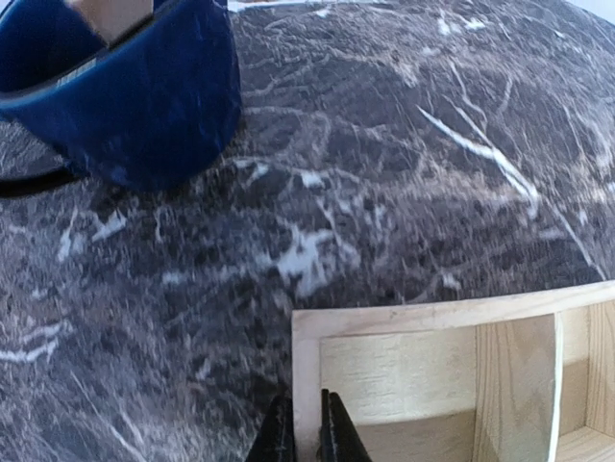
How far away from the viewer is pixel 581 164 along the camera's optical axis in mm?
147

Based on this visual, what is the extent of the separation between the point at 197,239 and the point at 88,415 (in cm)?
10.1

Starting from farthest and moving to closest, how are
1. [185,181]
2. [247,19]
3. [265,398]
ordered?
[247,19]
[185,181]
[265,398]

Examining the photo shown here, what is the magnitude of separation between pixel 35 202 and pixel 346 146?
168mm

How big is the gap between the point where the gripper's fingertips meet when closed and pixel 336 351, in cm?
3.4

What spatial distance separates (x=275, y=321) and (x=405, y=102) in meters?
0.122

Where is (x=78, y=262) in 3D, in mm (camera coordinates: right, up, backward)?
(-106, -14, -133)

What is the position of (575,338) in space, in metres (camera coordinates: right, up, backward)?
(0.136, -0.052, -0.118)

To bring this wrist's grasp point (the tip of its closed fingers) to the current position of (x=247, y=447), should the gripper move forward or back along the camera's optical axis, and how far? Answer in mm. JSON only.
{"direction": "forward", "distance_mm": 25}

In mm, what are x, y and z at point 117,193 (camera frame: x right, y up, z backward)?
(-87, 18, -141)

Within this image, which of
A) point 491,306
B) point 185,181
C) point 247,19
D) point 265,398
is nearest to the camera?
point 491,306

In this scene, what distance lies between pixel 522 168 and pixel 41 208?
25.7 cm

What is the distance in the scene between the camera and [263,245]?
135 millimetres

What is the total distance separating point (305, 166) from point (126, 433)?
0.479 feet

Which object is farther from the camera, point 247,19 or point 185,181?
point 247,19

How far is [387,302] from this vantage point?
130 mm

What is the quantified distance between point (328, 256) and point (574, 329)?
130 millimetres

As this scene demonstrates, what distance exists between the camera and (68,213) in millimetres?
139

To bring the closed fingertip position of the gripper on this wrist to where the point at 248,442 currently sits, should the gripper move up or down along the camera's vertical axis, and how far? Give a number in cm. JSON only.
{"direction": "down", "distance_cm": 3.4}

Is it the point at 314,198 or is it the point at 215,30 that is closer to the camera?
the point at 215,30

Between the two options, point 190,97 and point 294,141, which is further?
point 294,141

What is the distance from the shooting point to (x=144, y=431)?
115mm

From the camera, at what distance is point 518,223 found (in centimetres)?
13.8

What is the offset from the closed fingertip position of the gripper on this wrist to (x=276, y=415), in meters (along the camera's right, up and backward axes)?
(-0.008, 0.006, 0.016)

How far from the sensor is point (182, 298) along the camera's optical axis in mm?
130

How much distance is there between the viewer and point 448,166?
0.144 m

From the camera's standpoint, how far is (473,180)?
14.3cm
